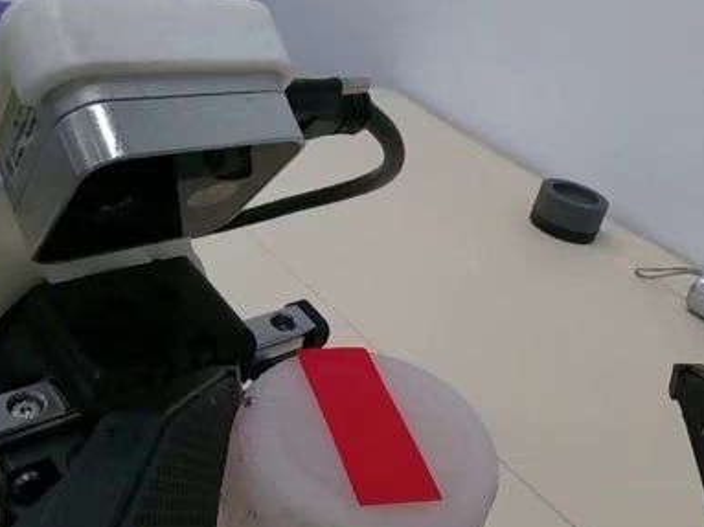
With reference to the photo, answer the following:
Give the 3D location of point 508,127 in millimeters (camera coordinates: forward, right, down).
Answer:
(828, 178, -153)

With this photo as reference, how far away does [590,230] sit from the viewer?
665 millimetres

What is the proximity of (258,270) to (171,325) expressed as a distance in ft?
1.05

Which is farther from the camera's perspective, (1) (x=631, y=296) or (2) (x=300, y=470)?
(1) (x=631, y=296)

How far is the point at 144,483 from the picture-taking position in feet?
0.22

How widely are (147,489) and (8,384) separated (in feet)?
0.35

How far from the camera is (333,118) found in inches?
6.16

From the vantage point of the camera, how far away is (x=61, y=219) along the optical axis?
0.12 m

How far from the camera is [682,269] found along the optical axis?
655 mm

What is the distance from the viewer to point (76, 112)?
110mm

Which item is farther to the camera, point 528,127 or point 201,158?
point 528,127

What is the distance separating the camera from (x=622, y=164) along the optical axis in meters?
0.72

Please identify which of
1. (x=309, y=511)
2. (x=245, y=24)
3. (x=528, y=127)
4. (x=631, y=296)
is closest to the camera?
(x=309, y=511)

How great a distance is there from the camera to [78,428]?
14.2cm

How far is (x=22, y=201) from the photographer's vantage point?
130 mm

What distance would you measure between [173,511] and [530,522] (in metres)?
0.29

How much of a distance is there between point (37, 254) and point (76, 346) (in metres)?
0.02

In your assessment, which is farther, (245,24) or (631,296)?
(631,296)

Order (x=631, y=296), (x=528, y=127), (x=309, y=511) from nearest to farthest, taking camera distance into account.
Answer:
(x=309, y=511)
(x=631, y=296)
(x=528, y=127)

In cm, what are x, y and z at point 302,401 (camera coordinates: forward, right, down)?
(11.9, -0.8, 2.3)

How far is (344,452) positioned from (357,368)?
0.87 inches

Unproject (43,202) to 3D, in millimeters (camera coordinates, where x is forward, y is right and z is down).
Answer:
(122, -51, -10)

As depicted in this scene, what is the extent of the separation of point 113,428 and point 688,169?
0.70m
